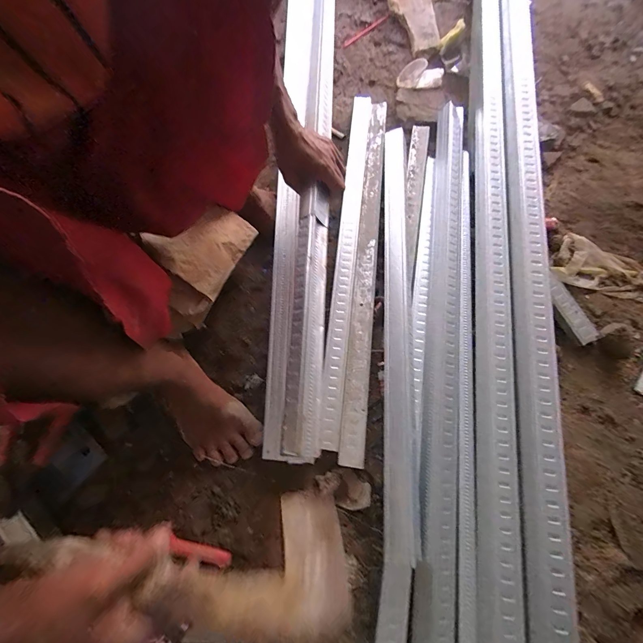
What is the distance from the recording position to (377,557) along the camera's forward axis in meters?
0.43

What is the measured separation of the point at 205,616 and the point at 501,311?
46.4 cm

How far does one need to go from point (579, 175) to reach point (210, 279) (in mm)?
726

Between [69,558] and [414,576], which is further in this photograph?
[414,576]

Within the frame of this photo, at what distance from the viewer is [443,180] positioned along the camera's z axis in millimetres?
600

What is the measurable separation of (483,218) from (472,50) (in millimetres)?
459

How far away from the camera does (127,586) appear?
24.7 cm

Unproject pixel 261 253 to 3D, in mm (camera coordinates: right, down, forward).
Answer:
(-112, -128, 609)

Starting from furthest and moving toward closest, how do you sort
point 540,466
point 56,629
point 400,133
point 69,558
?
point 400,133, point 540,466, point 69,558, point 56,629

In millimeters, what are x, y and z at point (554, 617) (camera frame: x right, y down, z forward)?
(226, 288, 315)

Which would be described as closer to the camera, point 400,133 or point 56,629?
point 56,629

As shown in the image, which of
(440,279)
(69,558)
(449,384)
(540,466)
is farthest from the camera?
(440,279)

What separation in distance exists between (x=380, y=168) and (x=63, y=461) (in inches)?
28.04

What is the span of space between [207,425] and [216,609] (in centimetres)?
24.6

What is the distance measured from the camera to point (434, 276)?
1.773 feet

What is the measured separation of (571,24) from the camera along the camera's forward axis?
0.76 m

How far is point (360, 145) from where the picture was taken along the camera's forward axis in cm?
66.2

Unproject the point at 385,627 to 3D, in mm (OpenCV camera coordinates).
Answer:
(75, 359, 380)

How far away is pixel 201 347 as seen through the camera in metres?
0.53

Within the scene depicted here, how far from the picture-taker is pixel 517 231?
0.48 meters

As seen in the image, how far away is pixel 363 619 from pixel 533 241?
549 millimetres

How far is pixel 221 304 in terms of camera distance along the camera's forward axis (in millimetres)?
570

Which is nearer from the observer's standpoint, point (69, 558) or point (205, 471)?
point (69, 558)
